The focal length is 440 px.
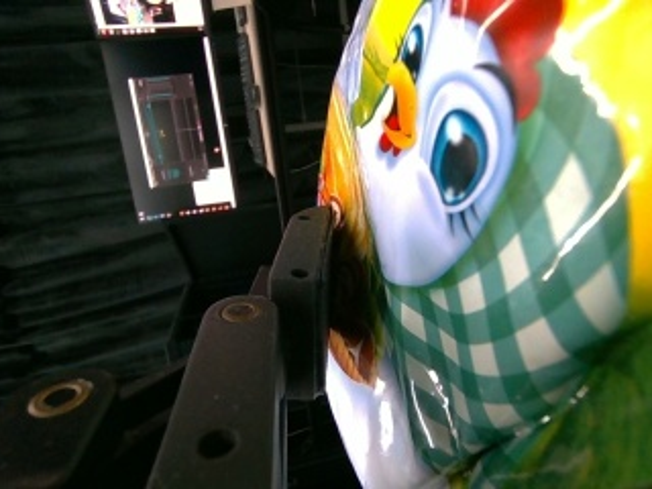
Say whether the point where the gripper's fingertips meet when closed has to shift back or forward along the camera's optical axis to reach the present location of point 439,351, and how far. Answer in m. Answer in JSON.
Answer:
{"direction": "back", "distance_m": 0.039}

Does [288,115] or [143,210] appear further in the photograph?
[288,115]

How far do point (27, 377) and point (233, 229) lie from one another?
1249mm

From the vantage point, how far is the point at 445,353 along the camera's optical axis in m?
0.070

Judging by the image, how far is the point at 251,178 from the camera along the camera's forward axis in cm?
174.7

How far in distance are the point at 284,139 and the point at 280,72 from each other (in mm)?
719

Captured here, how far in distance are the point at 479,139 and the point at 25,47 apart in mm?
2227

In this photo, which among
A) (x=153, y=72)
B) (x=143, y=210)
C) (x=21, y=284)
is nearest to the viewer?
(x=153, y=72)

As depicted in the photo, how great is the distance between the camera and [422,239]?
0.072 m

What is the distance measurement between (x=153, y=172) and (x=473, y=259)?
1715 mm

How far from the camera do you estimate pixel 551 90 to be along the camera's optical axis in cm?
4.8

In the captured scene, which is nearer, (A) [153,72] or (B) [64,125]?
(A) [153,72]

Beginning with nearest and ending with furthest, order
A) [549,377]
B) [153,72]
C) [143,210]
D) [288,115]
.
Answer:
[549,377], [153,72], [143,210], [288,115]

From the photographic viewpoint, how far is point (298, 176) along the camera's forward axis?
1822 mm

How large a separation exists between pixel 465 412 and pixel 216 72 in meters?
1.669

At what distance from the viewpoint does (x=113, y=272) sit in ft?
6.689

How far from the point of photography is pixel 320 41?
173.0cm

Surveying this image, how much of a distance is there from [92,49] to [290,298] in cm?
209.3

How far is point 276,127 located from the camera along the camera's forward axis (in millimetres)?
1180

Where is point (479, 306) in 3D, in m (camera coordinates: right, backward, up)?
(0.022, -0.061, -0.009)

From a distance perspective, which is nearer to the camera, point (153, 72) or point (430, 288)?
point (430, 288)

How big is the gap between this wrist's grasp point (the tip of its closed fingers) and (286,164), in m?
1.083

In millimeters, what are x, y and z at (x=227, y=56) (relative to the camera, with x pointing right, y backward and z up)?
(-358, -1655, 691)

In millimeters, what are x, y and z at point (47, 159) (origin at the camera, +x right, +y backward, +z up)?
(-1130, -1906, 346)

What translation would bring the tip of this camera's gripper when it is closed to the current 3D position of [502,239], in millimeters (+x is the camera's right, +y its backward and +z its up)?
(3, 54, 3)

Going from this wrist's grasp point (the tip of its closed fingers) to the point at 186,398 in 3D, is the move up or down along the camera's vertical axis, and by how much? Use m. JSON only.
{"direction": "down", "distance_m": 0.020}

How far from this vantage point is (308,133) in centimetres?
165.7
